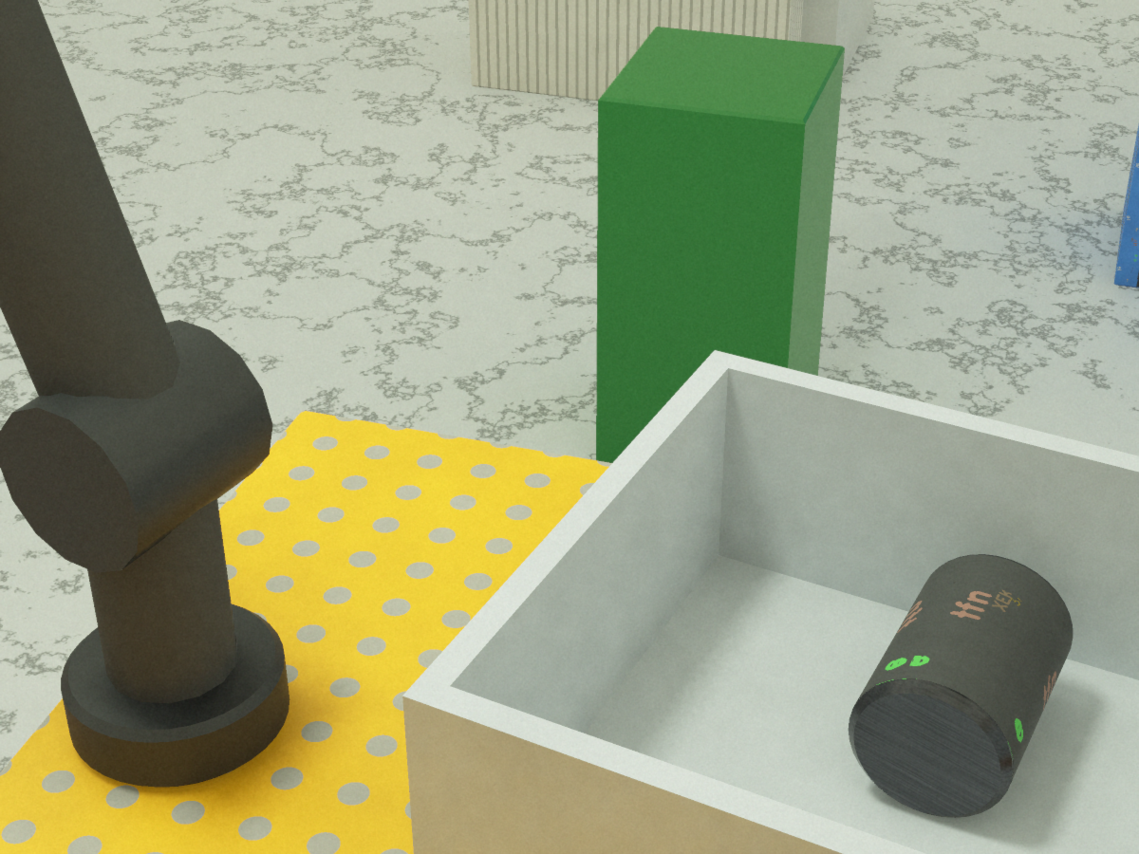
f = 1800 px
More than 0.4 m between the camera and the can at pixel [961, 686]? Reply YES or NO.
=> YES
How far is the spot at pixel [551, 120] from me, looking through this camera? Answer in m.
=> 3.62 m
How far does the spot at pixel [722, 424] lie from the point of view of this shot? Answer in m.
=> 0.92 m
Depth reading at the spot at pixel [480, 244]? Answer in m.
=> 3.16 m
